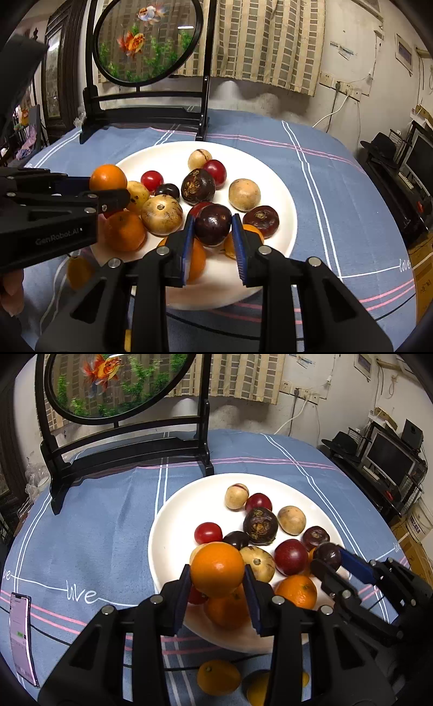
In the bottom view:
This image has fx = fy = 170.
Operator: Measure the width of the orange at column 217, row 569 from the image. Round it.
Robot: 4 cm
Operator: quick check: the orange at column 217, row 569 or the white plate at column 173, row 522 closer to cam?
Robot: the orange
